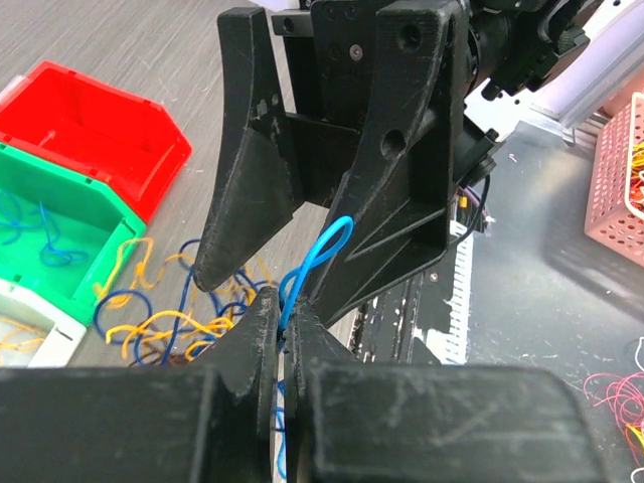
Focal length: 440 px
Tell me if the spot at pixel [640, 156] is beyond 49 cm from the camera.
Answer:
Yes
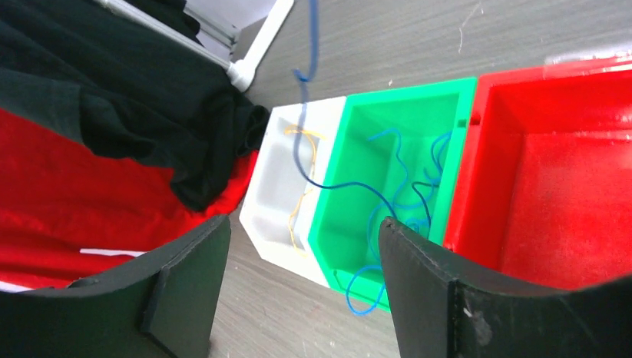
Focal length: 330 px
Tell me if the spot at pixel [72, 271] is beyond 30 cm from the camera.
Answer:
Yes
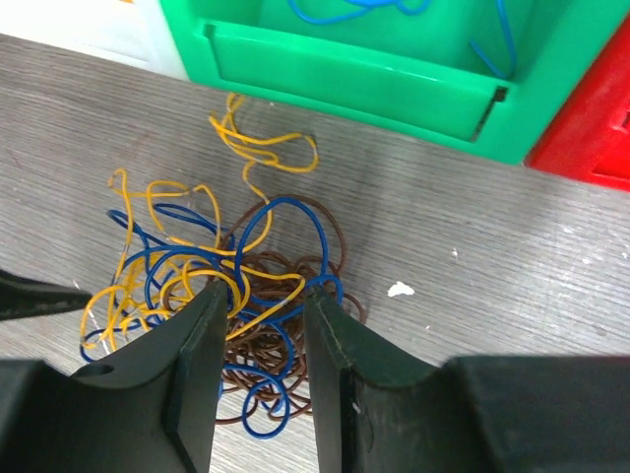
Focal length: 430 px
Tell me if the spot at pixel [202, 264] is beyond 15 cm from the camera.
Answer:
Yes
